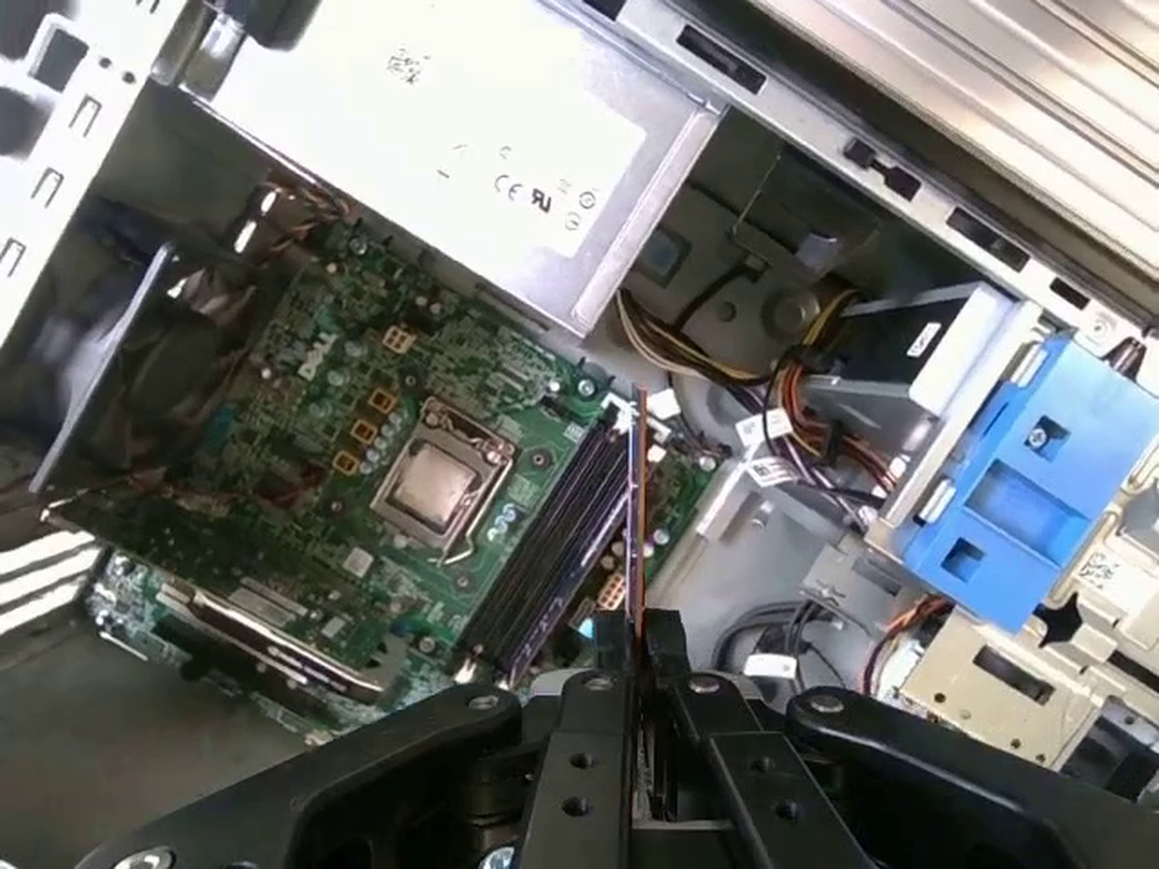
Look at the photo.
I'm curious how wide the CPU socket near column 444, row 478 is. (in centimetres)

Looks like 5.0 centimetres.

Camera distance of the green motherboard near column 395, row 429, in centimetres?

Depth: 35.9 centimetres.

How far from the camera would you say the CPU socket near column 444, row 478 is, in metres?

Maybe 0.360 metres.

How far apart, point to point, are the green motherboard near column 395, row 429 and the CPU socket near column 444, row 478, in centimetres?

It comes to 3.5 centimetres.

